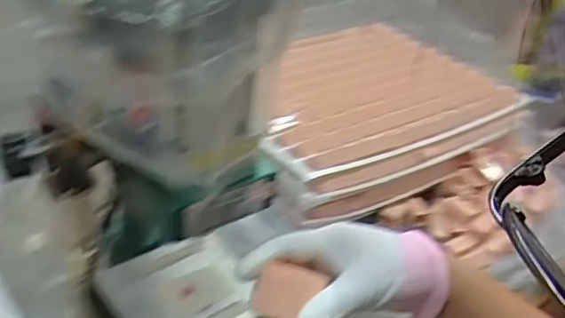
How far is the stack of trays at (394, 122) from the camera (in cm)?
80.0
